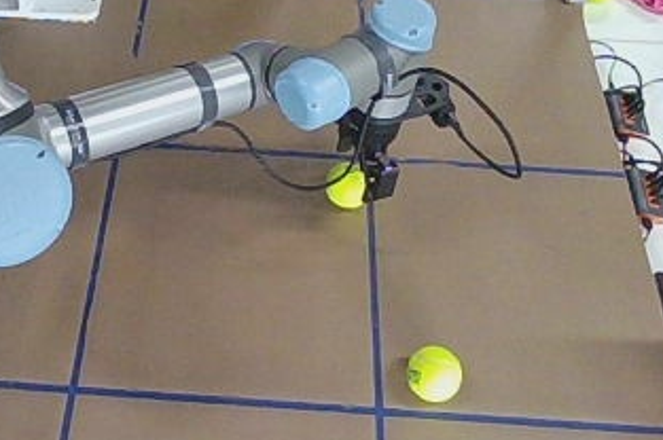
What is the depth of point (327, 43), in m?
1.387
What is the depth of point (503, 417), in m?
1.004
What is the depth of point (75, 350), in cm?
105.5
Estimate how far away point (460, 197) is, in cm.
119.7
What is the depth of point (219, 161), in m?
1.228
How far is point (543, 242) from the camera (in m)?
1.153
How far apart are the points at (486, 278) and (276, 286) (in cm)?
30.1
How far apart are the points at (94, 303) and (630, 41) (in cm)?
116.1
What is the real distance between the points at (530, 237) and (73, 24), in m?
0.847
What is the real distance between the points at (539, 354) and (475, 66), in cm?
52.3
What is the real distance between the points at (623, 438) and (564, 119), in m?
0.519
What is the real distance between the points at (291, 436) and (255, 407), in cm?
5.8
